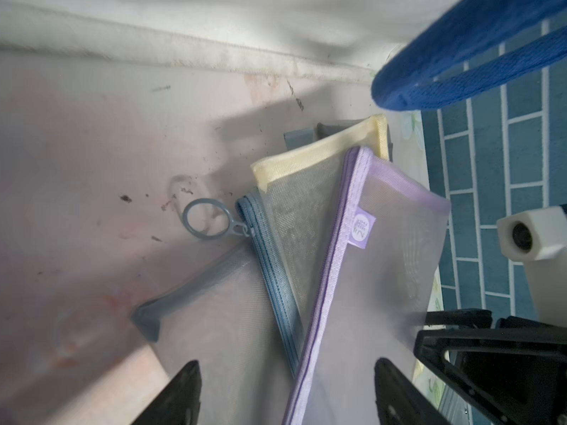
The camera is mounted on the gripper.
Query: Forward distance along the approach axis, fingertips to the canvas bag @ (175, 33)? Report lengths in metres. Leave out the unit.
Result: 0.057
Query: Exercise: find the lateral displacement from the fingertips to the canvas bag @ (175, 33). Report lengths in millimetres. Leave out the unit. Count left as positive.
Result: +46
